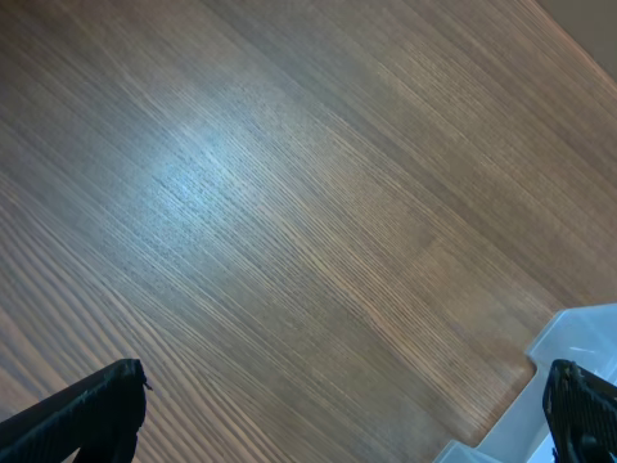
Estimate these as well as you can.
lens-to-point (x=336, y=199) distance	37 cm
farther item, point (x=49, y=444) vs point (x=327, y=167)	Point (x=327, y=167)
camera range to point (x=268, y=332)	35 cm
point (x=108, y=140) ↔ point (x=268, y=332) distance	21 cm
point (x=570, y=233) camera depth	39 cm
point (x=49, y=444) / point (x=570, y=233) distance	44 cm
